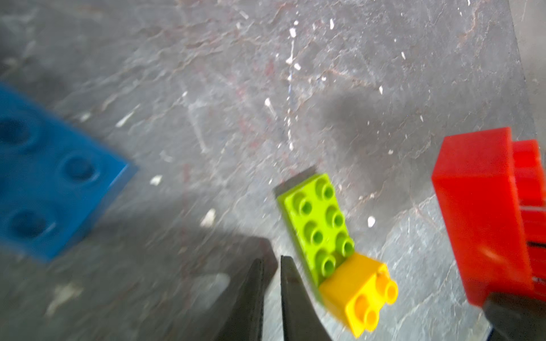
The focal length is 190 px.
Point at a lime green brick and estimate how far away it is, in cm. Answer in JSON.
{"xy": [310, 207], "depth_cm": 9.9}
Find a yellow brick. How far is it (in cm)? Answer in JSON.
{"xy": [359, 288], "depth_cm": 8.9}
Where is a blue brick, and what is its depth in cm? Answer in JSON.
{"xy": [63, 176], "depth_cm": 5.3}
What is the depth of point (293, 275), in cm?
8.1
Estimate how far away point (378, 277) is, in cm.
9.3
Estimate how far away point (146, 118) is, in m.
0.081
